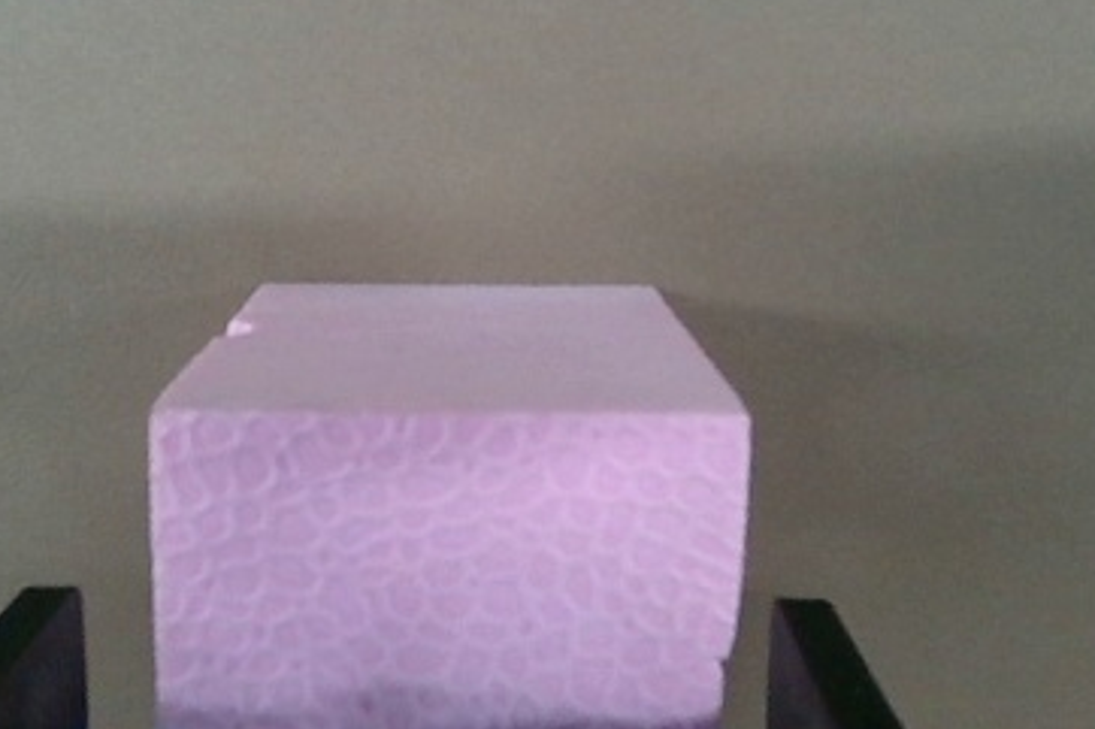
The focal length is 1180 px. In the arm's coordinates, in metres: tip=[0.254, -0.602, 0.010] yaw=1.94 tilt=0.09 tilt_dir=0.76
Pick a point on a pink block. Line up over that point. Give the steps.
Pink block: at (449, 500)
Going straight down, the gripper lands at: (428, 655)
Offset right in the image: about 0.005 m
Offset up in the image: about 0.040 m
Image right, in the arm's axes = (cos(yaw), sin(yaw)) = (cos(1.94), sin(1.94)) = (-0.361, 0.933)
Image up, in the arm's axes = (-sin(yaw), cos(yaw)) = (-0.933, -0.361)
Move = offset right * image right + offset up * image up = 0.005 * (-0.361, 0.933) + 0.040 * (-0.933, -0.361) = (-0.039, -0.010) m
New position = tip + move = (0.254, -0.602) + (-0.039, -0.010) = (0.215, -0.612) m
Distance to move = sqrt((-0.039)^2 + (-0.010)^2) = 0.040 m
Lined up to begin with (within 0.02 m)? 0.040 >= 0.02, so no
